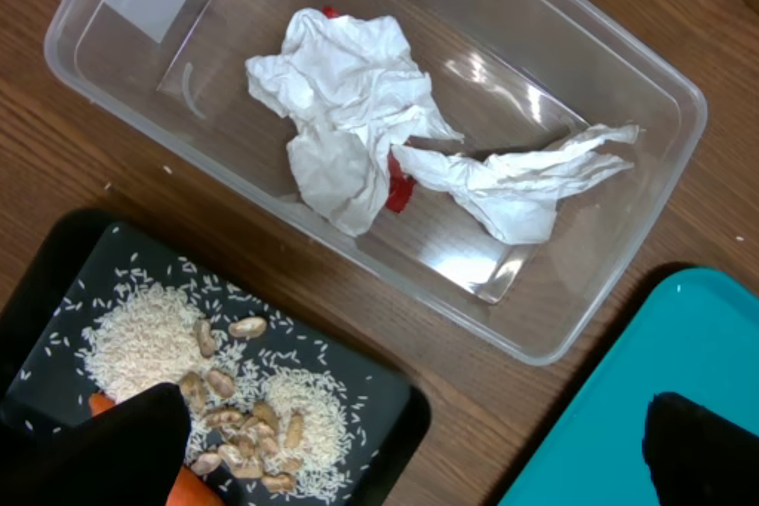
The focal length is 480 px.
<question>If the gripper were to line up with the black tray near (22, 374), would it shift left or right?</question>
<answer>left</answer>
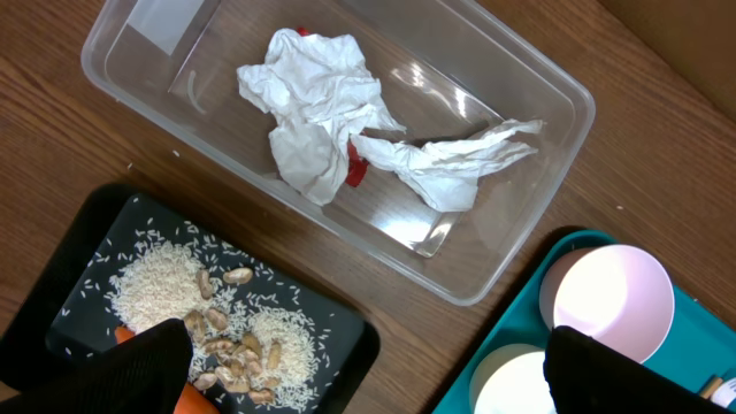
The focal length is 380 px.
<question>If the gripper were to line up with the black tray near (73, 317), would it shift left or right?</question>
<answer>left</answer>
